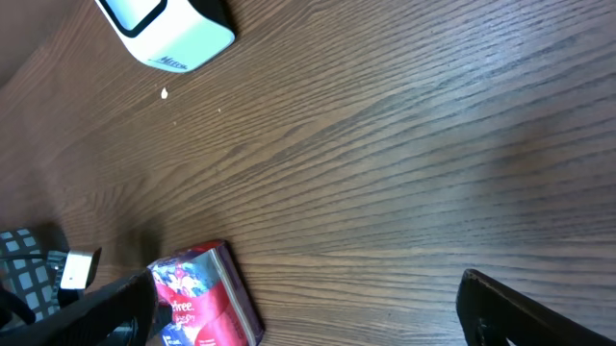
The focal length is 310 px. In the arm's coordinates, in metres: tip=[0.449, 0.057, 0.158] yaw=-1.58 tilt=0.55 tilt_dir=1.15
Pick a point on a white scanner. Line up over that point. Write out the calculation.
White scanner: pixel (174, 32)
Going straight down, the gripper lands at: (414, 177)
Error right in the picture ≈ -0.191 m
Error up in the picture ≈ 0.111 m
Picture right, in the arm's axes = (cos(yaw), sin(yaw)) = (cos(-1.58), sin(-1.58)) = (-0.009, -1.000)
Picture up, in the arm's axes = (-sin(yaw), cos(yaw)) = (1.000, -0.009)
Move = error right × picture right + error up × picture up = -0.191 × (-0.009, -1.000) + 0.111 × (1.000, -0.009) = (0.113, 0.190) m
Target = tip + move = (0.449, 0.057) + (0.113, 0.190) = (0.562, 0.247) m
Distance to move = √(0.113² + 0.190²) = 0.221 m
Lined up before the move (within 0.02 m)? 0.221 ≥ 0.02, so no
